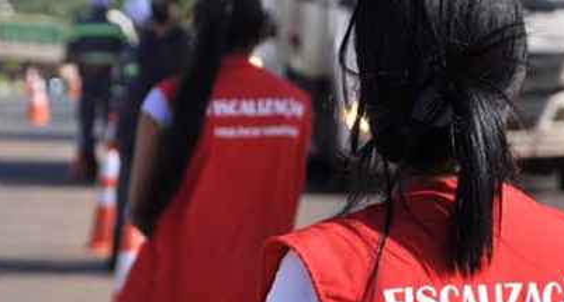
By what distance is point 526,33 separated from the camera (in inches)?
117

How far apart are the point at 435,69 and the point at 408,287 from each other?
283 millimetres

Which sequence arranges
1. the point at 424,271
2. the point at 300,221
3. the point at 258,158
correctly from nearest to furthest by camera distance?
the point at 424,271
the point at 258,158
the point at 300,221

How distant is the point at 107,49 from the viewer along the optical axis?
70.5ft

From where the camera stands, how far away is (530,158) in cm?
2078

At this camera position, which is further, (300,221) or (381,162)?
(300,221)

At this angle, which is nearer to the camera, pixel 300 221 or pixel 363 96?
pixel 363 96

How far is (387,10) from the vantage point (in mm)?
2888

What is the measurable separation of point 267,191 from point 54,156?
72.1 feet

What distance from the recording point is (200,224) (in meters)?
5.97

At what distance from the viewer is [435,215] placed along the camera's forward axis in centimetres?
289

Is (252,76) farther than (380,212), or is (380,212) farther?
(252,76)

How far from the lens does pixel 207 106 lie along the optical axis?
19.7ft

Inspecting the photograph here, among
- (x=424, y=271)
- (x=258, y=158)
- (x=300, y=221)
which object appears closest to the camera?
(x=424, y=271)

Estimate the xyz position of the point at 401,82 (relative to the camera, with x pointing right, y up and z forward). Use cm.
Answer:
(15, 9, 286)

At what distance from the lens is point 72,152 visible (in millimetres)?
29022

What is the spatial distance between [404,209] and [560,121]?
17.9 metres

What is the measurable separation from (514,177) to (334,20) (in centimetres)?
1828

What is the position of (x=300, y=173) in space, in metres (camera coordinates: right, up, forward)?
(0.05, -0.06, 6.08)

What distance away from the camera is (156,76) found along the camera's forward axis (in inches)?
477

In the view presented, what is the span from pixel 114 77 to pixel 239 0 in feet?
52.6

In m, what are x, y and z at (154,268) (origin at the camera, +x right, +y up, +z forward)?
(-0.35, -0.32, 5.98)

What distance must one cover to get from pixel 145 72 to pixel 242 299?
6446 mm
